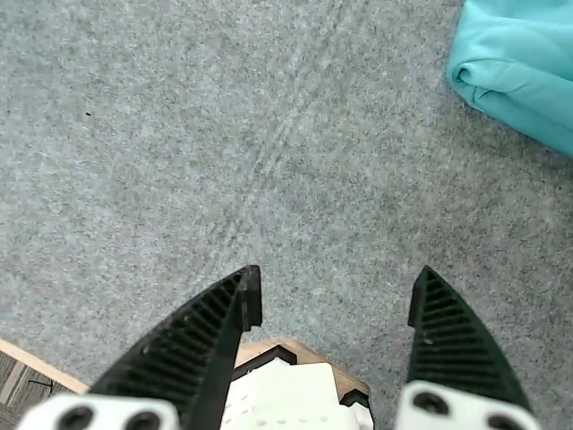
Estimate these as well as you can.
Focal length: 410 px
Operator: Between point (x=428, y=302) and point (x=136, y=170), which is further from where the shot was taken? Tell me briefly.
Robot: Between point (x=136, y=170) and point (x=428, y=302), the one lying at greater depth is point (x=136, y=170).
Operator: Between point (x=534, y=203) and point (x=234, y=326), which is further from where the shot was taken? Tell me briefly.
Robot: Between point (x=234, y=326) and point (x=534, y=203), the one lying at greater depth is point (x=534, y=203).
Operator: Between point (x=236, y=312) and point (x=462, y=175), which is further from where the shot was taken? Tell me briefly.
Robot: Between point (x=462, y=175) and point (x=236, y=312), the one lying at greater depth is point (x=462, y=175).
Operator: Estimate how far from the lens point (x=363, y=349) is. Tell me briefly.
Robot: Seen from the camera, point (x=363, y=349) lies at a depth of 244mm.
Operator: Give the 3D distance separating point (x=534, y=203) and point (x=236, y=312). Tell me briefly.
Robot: The distance of point (x=534, y=203) from point (x=236, y=312) is about 191mm.
